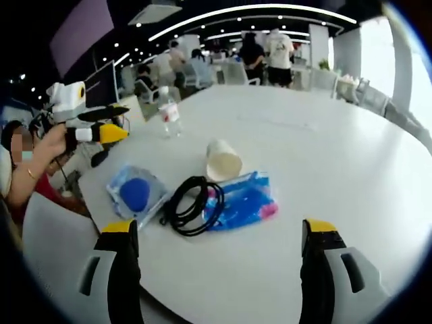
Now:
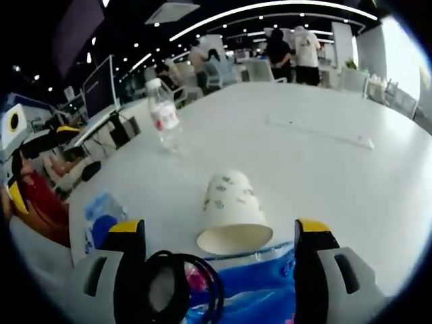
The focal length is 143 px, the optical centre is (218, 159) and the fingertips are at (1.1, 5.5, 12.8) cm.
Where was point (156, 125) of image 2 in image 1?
[163, 119]
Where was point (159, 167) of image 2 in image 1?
[166, 147]
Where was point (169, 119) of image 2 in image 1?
[174, 115]
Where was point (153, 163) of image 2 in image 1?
[160, 145]
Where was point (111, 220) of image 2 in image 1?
[139, 181]
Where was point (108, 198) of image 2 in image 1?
[130, 169]
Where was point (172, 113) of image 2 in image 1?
[177, 112]
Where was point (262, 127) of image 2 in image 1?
[237, 120]
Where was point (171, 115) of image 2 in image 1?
[176, 113]
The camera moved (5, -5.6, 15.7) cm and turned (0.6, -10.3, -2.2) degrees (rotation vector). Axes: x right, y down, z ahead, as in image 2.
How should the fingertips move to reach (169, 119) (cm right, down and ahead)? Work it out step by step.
Match in image 1: (174, 115)
Lens distortion: small
Without the rotation = (174, 115) rotated by (-0.6, 10.3, 2.2) degrees = (203, 117)
Shift in x = 203 − 169 = 34 px
Pixels from centre = 203 − 218 = -15 px
Depth = (focal length × move right − pixels from centre × move ahead) / shift = (143 × 5 − (-15) × 15.7) / 34 = (715 − (-235.5)) / 34 = 950.5 / 34 = 28.0 cm
Right of the camera ≈ -10.3 cm
Down from the camera ≈ -8.3 cm
From the fingertips = (right, down, depth) − fingertips = (-10.3, -8.3, 28.0) − (1.1, 5.5, 12.8) = (-11.4, -13.8, 15.2) cm
Is that point where the fingertips would close? no
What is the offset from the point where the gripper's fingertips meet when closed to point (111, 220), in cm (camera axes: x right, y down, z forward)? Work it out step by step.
Match in image 1: (139, 181)
Lens distortion: too large to triangulate
Estimated depth ≈ 17.4 cm
Right of the camera ≈ -18.2 cm
Down from the camera ≈ 10.3 cm
From the fingertips = (right, down, depth) − fingertips = (-18.2, 10.3, 17.4) − (1.1, 5.5, 12.8) = (-19.3, 4.8, 4.6) cm
Is that point where the fingertips would close? no
